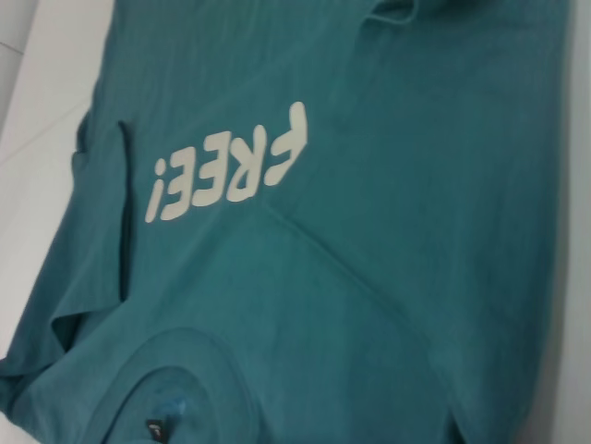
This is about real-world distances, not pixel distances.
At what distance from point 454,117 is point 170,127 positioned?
0.896 ft

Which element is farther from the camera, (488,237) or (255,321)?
(255,321)

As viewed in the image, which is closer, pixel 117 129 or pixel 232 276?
pixel 232 276

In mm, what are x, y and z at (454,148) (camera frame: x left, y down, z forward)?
(-67, -33, 245)

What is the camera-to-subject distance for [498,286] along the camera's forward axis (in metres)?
0.215

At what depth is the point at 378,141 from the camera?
0.921 ft

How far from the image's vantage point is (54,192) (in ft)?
2.027

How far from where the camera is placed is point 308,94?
336 mm

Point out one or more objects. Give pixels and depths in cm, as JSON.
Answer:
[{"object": "shirt", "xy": [369, 278], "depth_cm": 25.8}]

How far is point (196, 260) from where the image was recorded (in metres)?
0.365

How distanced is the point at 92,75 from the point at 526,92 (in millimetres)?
542

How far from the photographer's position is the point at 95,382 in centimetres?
40.7

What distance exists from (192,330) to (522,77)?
23.1 cm

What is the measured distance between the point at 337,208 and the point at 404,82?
0.233 feet

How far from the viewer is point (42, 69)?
810 millimetres

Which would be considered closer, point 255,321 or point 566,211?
point 566,211

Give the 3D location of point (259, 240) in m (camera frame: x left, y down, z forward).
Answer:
(0.024, 0.009, 0.324)

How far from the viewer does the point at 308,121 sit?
328 mm
